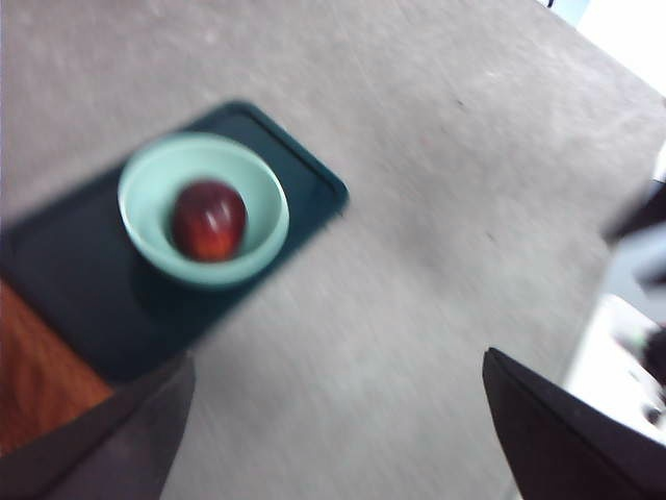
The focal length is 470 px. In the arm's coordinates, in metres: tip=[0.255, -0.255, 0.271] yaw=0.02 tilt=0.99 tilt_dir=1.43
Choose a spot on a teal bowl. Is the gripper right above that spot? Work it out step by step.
Teal bowl: pixel (177, 160)
Spot straight below the gripper: (256, 499)
Offset right in the image ≈ -0.094 m
Offset up in the image ≈ 0.238 m
Image right, in the arm's axes = (cos(yaw), sin(yaw)) = (cos(0.02), sin(0.02)) = (1.000, 0.020)
Image up, in the arm's axes = (-sin(yaw), cos(yaw)) = (-0.020, 1.000)
Move = offset right · image right + offset up · image up = -0.094 · (1.000, 0.020) + 0.238 · (-0.020, 1.000) = (-0.099, 0.236) m
Target = tip + move = (0.255, -0.255) + (-0.099, 0.236) = (0.156, -0.019) m
Length of the move = √((-0.099)² + 0.236²) = 0.256 m
Lined up (within 0.02 m)? 0.256 ≥ 0.02, so no
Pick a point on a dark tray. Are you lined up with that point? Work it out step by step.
Dark tray: pixel (70, 259)
Spot straight below the gripper: (256, 499)
Offset right in the image ≈ -0.159 m
Offset up in the image ≈ 0.156 m
Image right, in the arm's axes = (cos(yaw), sin(yaw)) = (cos(0.02), sin(0.02)) = (1.000, 0.020)
Image up, in the arm's axes = (-sin(yaw), cos(yaw)) = (-0.020, 1.000)
Move = offset right · image right + offset up · image up = -0.159 · (1.000, 0.020) + 0.156 · (-0.020, 1.000) = (-0.162, 0.153) m
Target = tip + move = (0.255, -0.255) + (-0.162, 0.153) = (0.093, -0.102) m
Length of the move = √((-0.162)² + 0.153²) = 0.223 m
Lined up (within 0.02 m)? 0.223 ≥ 0.02, so no
